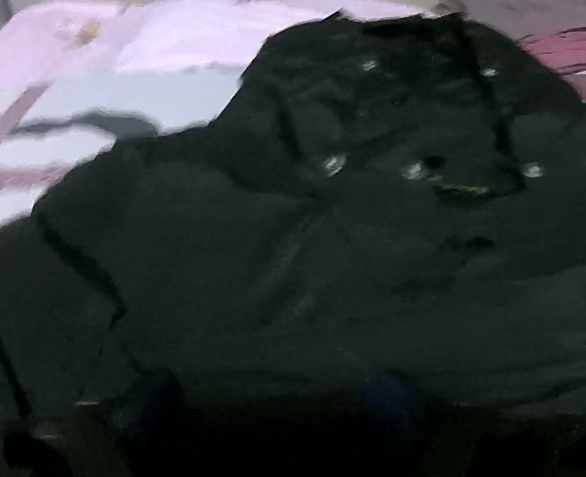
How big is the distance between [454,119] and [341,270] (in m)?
0.160

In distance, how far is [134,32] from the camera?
60.0cm

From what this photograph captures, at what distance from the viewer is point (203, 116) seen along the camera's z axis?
1.048 ft

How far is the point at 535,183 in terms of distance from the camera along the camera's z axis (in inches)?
9.23

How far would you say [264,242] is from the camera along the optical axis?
185mm

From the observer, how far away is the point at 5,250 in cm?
18.7

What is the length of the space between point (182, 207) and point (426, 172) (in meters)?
0.121

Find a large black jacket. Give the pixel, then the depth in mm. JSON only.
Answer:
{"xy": [351, 232], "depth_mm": 197}

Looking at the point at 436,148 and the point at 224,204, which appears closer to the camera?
the point at 224,204

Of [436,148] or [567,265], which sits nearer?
[567,265]

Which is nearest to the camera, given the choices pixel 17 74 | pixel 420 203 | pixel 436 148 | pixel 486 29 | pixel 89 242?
pixel 89 242

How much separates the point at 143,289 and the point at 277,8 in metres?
0.518

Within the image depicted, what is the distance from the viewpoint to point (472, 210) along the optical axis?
8.74 inches

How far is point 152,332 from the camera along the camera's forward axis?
0.151 meters

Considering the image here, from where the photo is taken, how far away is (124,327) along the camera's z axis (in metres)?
0.152

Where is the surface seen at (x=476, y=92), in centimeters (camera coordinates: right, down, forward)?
(13.0, -10.4, 31.1)

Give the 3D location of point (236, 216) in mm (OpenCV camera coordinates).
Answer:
(-23, -9, 195)

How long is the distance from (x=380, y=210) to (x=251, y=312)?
0.085 m
